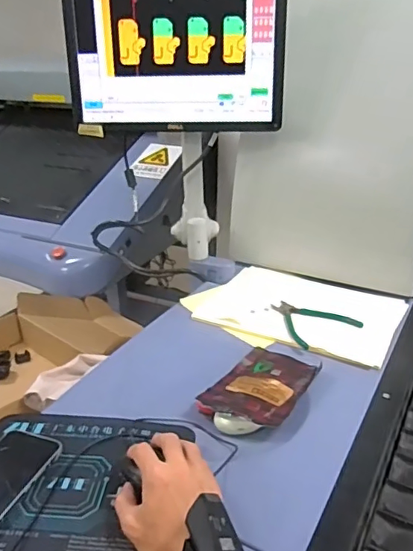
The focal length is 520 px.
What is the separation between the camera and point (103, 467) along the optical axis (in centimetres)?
57.2

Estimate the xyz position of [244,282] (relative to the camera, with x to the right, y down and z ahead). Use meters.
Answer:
(0.071, 0.013, 0.981)

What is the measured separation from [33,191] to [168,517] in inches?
64.18

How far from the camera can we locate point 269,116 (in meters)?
0.881

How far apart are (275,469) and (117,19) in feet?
2.407

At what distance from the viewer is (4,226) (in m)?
1.573

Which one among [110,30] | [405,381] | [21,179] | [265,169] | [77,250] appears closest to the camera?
[405,381]

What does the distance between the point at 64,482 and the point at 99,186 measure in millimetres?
1288

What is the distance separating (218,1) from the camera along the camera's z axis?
2.709 ft

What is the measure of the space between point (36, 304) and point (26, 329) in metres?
0.071

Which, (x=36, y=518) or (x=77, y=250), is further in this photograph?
(x=77, y=250)

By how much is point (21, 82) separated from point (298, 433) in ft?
6.695

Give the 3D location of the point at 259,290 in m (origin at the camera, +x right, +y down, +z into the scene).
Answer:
(0.097, 0.028, 0.946)

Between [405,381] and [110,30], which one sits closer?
[405,381]

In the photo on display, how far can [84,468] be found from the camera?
56.8cm

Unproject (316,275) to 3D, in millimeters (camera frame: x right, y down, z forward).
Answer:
(208, 0, 981)

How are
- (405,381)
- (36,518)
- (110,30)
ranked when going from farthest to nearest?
(110,30), (405,381), (36,518)

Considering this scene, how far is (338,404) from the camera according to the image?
67.5 centimetres

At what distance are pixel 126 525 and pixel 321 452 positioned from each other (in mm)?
244

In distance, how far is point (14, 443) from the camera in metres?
0.587

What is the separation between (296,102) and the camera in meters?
0.921

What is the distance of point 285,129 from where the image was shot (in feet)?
3.082

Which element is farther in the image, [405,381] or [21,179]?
[21,179]
